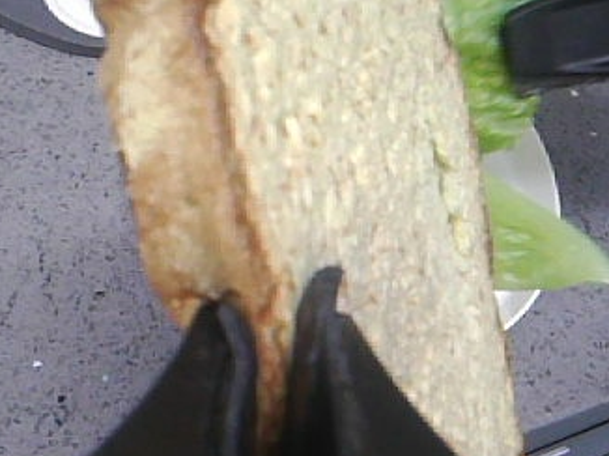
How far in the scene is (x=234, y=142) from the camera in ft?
0.382

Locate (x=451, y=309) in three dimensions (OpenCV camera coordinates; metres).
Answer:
(0.028, 0.015, 0.177)

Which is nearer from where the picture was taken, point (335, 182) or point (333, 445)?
point (333, 445)

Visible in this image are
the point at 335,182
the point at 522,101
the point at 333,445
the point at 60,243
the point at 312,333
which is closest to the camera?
the point at 333,445

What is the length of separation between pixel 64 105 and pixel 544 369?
0.224 m

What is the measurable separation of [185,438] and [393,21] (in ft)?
0.337

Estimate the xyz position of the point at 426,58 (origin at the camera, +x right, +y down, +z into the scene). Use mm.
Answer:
(24, -34, 180)

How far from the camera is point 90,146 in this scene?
374 mm

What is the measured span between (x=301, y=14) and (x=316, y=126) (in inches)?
0.68

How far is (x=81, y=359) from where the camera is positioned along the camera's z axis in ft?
1.074

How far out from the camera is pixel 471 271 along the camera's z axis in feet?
0.620

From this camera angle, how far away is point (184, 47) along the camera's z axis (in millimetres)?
117

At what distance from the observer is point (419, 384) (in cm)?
16.0

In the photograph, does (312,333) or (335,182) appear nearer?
(312,333)

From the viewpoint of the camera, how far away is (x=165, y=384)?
0.329ft

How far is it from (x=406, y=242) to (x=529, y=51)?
15.9cm

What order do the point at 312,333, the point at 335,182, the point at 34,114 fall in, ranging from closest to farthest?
the point at 312,333 → the point at 335,182 → the point at 34,114

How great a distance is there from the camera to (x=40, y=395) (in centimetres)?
31.8

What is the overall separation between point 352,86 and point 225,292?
1.85 inches

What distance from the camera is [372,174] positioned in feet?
0.498

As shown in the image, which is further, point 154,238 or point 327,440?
point 154,238

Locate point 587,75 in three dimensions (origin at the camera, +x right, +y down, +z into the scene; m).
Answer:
(0.092, -0.050, 0.299)

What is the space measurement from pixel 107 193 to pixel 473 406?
219 millimetres
